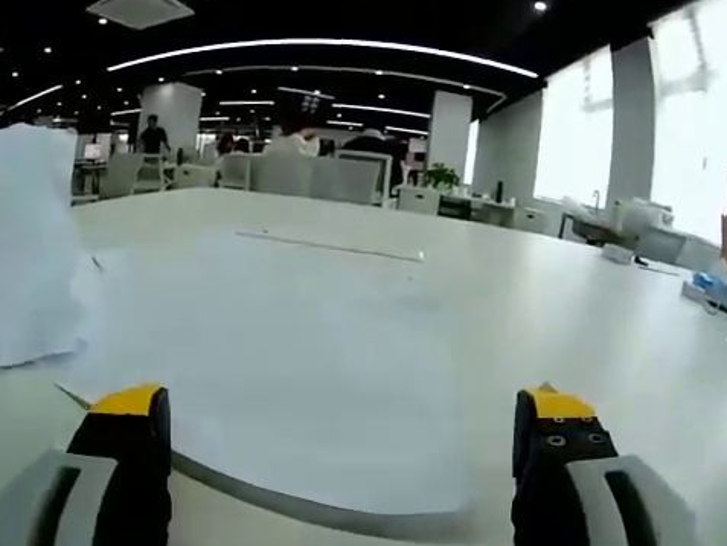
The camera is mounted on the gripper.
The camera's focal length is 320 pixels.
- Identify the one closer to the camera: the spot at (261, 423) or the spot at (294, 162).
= spot at (261, 423)
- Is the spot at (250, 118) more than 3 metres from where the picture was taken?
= yes
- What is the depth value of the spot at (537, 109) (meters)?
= 3.83
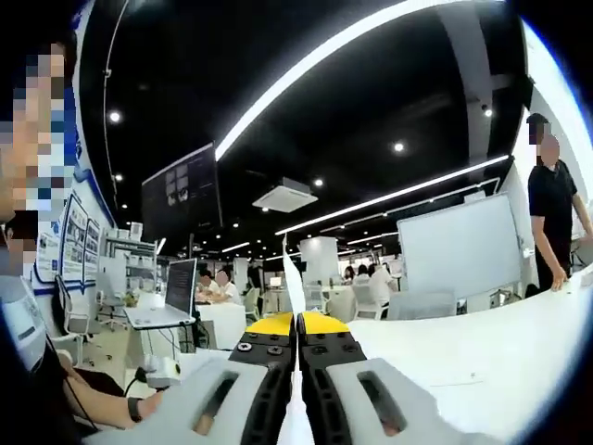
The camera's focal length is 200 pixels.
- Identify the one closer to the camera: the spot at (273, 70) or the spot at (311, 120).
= spot at (273, 70)
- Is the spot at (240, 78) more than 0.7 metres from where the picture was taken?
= yes
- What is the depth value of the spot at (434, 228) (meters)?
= 1.05
